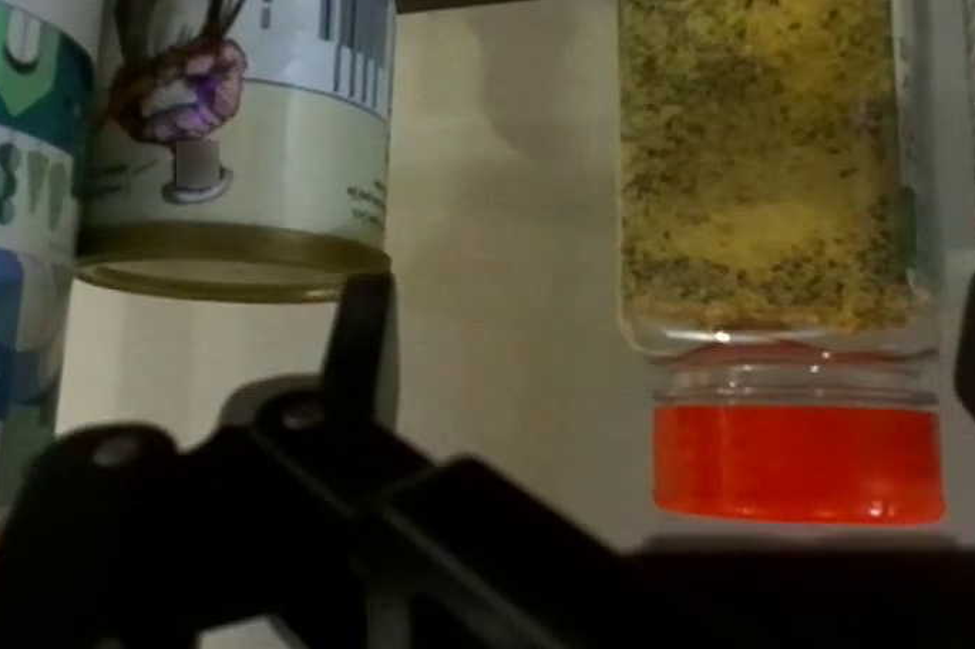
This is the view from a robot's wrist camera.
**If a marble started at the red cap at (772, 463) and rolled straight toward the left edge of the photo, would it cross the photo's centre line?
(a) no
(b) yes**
b

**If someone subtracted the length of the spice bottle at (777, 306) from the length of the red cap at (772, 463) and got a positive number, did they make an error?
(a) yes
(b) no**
a

